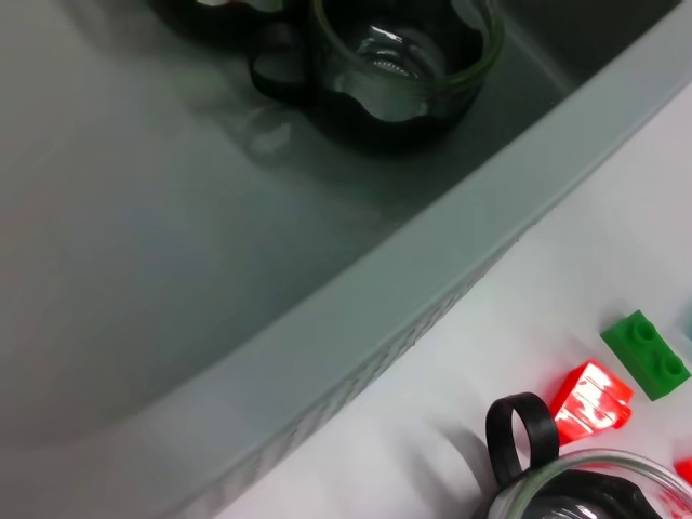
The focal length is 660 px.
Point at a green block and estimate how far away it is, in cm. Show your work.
Location: (633, 340)
Endpoints: (628, 369), (663, 342)
Apparent size = sqrt((663 - 628)^2 + (369 - 342)^2) = 44 px
Physical size ≈ 1.7 cm
Depth = focal length * physical size / apparent size = 660 * 1.7 / 44 = 25.5 cm
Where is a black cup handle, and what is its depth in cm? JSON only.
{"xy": [532, 410], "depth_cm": 20.5}
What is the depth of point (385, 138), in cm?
26.9
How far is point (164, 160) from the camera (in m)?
0.26
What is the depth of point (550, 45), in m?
0.31
